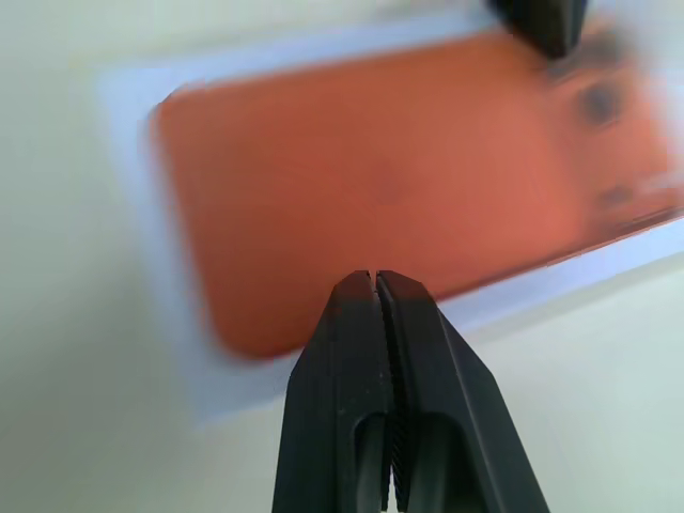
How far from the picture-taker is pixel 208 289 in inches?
3.68

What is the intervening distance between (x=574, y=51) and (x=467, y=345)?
0.372 feet

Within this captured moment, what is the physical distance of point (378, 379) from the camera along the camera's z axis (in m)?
0.062

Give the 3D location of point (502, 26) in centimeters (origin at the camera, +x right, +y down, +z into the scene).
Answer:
(5.2, -7.2, 13.0)

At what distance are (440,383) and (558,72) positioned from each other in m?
0.114

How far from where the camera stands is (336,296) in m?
0.079

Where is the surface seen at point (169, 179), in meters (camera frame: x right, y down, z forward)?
(-0.039, -0.018, 0.097)

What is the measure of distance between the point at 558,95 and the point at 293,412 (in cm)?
12.2

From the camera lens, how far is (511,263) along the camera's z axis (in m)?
0.110

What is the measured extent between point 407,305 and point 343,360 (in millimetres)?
17

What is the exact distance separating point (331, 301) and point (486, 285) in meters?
0.051

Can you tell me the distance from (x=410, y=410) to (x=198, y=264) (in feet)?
0.191

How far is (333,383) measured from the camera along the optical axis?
0.201ft

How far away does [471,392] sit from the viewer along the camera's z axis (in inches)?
2.42

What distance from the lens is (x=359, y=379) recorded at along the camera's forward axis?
6.2 cm

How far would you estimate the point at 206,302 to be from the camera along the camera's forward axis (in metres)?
0.093

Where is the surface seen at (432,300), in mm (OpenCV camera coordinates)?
(17, 8, 77)

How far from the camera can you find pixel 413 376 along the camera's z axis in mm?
61
